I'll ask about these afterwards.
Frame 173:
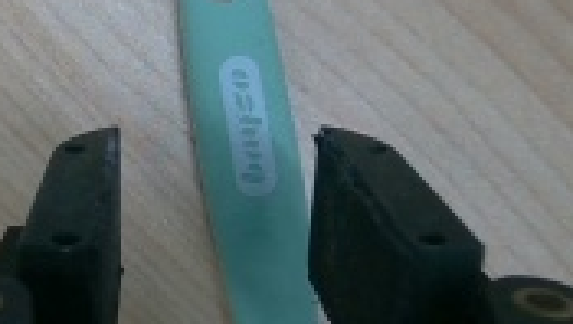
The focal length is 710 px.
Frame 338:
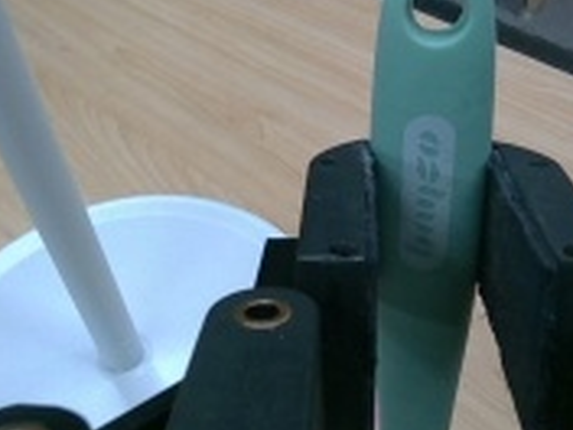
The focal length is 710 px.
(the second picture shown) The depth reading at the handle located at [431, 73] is 3.5 inches.
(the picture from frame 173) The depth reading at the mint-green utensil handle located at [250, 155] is 4.9 inches.
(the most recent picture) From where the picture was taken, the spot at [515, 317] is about 3.3 inches away.
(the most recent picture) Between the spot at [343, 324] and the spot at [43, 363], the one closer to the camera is the spot at [343, 324].
